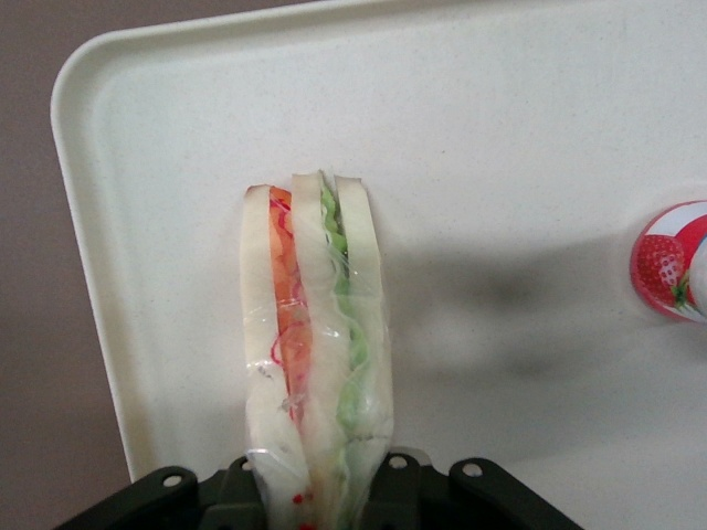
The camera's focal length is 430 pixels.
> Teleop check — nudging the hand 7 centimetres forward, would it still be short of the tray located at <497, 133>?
no
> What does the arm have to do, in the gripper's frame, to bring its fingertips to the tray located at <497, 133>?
right 7.0 centimetres, up 10.6 centimetres, forward 2.9 centimetres
